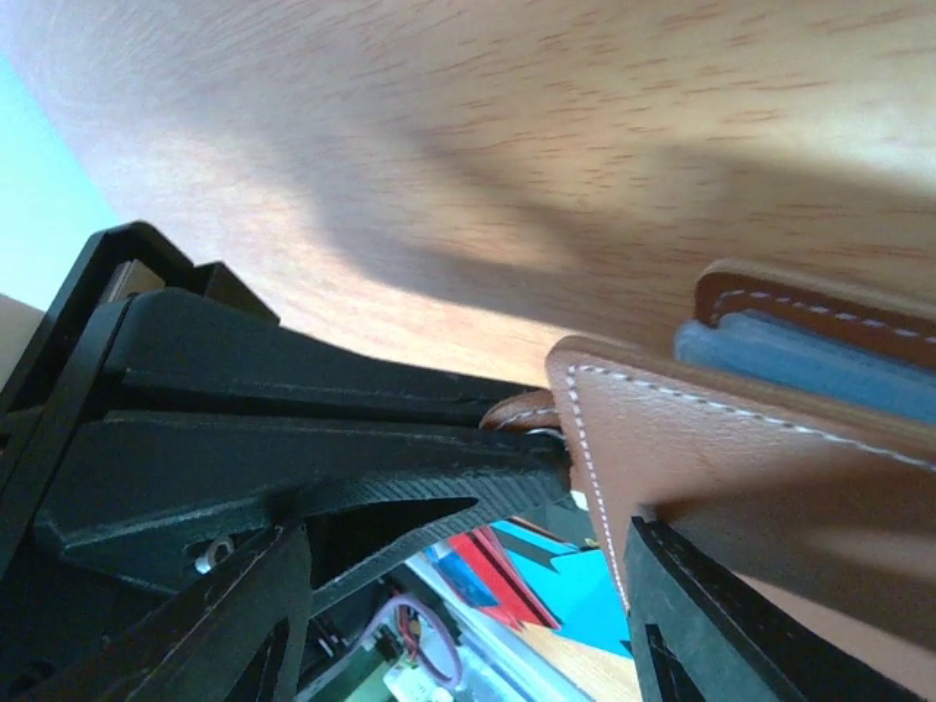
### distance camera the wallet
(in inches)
about 2.6 in

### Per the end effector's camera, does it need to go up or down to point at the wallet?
up

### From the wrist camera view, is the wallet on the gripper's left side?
no

